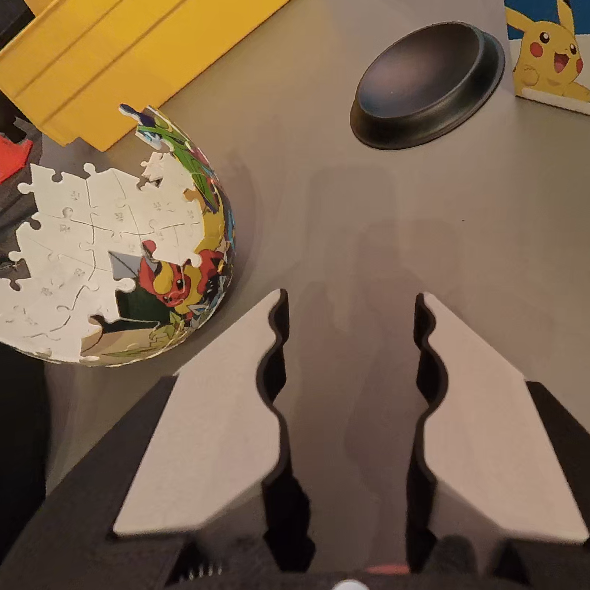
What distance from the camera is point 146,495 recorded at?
0.222ft

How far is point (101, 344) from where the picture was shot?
0.177m

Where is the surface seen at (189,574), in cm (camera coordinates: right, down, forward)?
(-1.6, 4.4, 6.0)

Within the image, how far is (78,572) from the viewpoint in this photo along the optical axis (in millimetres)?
57

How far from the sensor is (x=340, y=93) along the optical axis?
286 millimetres

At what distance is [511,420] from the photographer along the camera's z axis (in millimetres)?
74

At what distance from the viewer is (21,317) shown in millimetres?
218

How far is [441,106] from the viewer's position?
21.1cm

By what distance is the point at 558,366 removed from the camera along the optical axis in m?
0.129

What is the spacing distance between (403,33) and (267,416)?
29.4 cm

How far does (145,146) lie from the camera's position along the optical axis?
420 mm

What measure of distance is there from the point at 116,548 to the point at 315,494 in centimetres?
11.2

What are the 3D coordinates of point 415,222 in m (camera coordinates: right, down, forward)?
(0.063, -0.035, 0.197)

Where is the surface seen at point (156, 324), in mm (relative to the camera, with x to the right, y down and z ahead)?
(-57, 15, 183)
